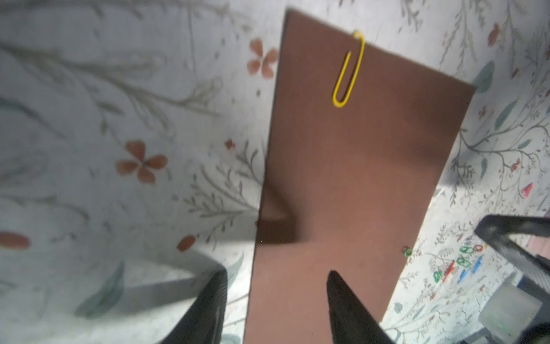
[request] For a loop over y counting up from 0 in top-left-origin pixel coordinates, which is reached first, the yellow paperclip near (x=358, y=35) or the brown document near (x=356, y=162)?
[reply] The yellow paperclip
[request] Of two statements, 'the yellow paperclip near (x=358, y=35) is left of the centre' and 'the yellow paperclip near (x=358, y=35) is right of the centre', which is false, the first or the second?
[reply] The first
